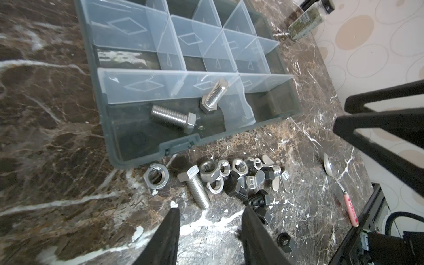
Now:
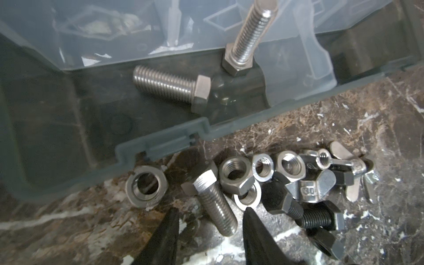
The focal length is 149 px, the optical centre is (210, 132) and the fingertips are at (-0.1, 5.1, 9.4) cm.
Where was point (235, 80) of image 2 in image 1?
[207, 115]
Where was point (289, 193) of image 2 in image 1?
[239, 181]
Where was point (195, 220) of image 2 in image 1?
[183, 202]
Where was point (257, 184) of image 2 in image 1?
[221, 177]
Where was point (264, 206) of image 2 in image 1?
[225, 192]
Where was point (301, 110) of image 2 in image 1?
[245, 135]
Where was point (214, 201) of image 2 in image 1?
[197, 185]
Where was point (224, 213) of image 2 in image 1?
[203, 193]
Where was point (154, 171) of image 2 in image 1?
[161, 167]
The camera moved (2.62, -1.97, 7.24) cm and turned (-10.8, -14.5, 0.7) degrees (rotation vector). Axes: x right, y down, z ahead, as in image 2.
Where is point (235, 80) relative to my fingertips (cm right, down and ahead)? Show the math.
In image 1: (207, 115)
Lens distortion: small, but non-square pixels can throw off triangulation
Estimated depth ≈ 13.0 cm
Right of the camera ≈ 2.2 cm
Down from the camera ≈ -4.3 cm
Offset = (right, down, depth) − fingertips = (2.2, -4.3, 13.0) − (-0.1, 5.1, 9.4) = (2.3, -9.4, 3.6) cm
Between the fingers? no
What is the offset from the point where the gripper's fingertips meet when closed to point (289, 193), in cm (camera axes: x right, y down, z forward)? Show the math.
In image 1: (239, 181)
Lens distortion: small
With the camera's turn undone = (239, 181) rotated by (10.8, 14.5, -0.7) degrees = (279, 153)
Shift in y = 153 − 193 = -40 px
Pixels from centre = 153 − 132 = 21 px
Depth = (focal length × move down − pixels from centre × move ahead) ÷ shift = (149 × (-1.97) − 21 × 7.24) ÷ (-40) = (-293.53 − 152.04) ÷ (-40) = -445.57 ÷ (-40) = 11.1 cm
Right of the camera ≈ 5.9 cm
Down from the camera ≈ 4.3 cm
Offset = (right, down, depth) − fingertips = (5.9, 4.3, 11.1) − (-0.1, 5.1, 9.4) = (6.0, -0.8, 1.7) cm
Between the fingers? no
